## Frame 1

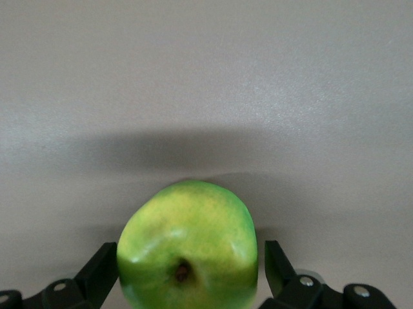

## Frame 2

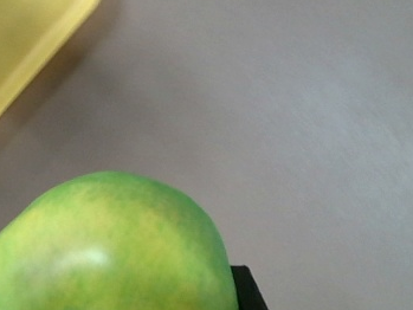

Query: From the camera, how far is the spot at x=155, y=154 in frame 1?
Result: approx. 6.9 inches
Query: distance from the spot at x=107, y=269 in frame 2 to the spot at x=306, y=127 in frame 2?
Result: approx. 12.8 inches
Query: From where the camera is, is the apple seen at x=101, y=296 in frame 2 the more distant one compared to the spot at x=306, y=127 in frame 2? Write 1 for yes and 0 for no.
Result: 0
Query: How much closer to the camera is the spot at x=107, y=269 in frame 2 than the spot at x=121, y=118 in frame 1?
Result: 2.4 inches
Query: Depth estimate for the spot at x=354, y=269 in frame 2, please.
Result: approx. 17.1 inches
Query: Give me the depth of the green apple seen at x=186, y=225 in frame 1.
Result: approx. 4.8 inches
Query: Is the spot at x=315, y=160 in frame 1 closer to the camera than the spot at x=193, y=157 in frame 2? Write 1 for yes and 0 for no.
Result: 1
